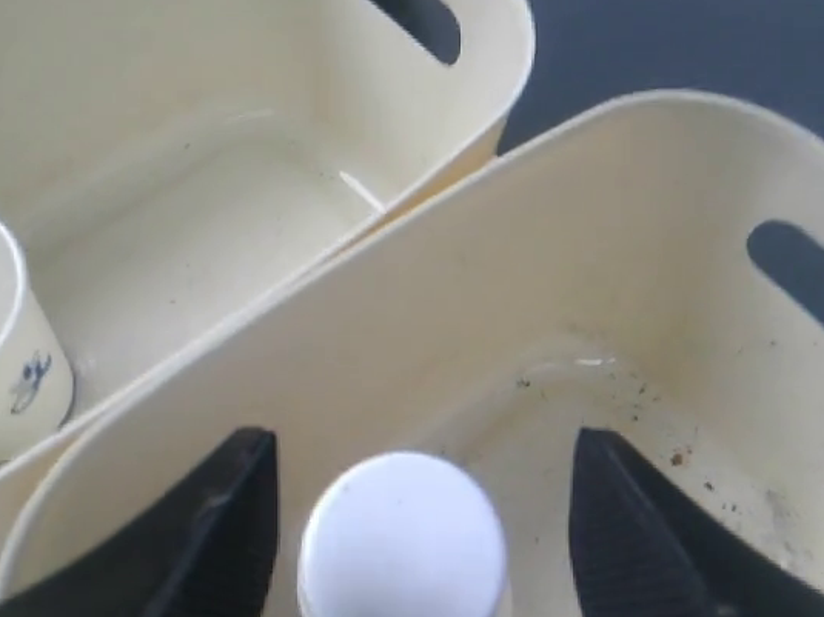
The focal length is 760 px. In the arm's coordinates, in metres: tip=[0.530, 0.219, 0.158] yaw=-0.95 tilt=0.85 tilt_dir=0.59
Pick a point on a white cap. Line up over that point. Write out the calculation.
White cap: pixel (401, 559)
Where the gripper would land: (420, 520)
Error right in the image ≈ -0.003 m
Error up in the image ≈ -0.008 m
Image right, in the arm's axes = (cos(yaw), sin(yaw)) = (cos(-0.95), sin(-0.95)) = (0.582, -0.813)
Image up, in the arm's axes = (-sin(yaw), cos(yaw)) = (0.813, 0.582)
Move = error right · image right + error up · image up = -0.003 · (0.582, -0.813) + (-0.008) · (0.813, 0.582) = (-0.008, -0.002) m
Goal = tip + move = (0.530, 0.219) + (-0.008, -0.002) = (0.522, 0.217) m
Distance to move = √((-0.008)² + (-0.002)²) = 0.008 m
Lined up before the move (within 0.02 m)? 0.008 < 0.02, so yes
